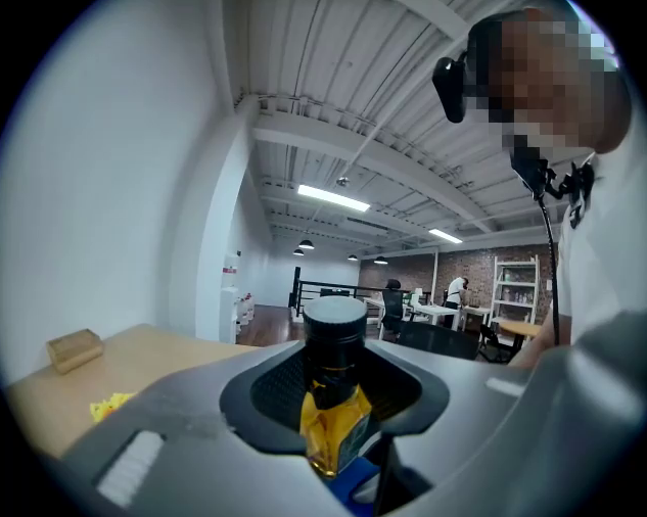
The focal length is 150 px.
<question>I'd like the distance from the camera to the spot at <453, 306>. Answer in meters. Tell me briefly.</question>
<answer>Depth: 2.61 m.</answer>
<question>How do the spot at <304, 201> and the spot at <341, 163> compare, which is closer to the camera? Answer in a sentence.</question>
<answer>The spot at <341, 163> is nearer the lens.</answer>
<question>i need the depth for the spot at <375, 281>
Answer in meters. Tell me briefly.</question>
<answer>Depth: 5.43 m.</answer>
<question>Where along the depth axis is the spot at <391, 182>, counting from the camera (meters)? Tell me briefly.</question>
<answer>Depth: 2.47 m.</answer>
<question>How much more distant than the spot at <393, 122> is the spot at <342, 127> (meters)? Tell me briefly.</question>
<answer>0.25 m, approximately.</answer>
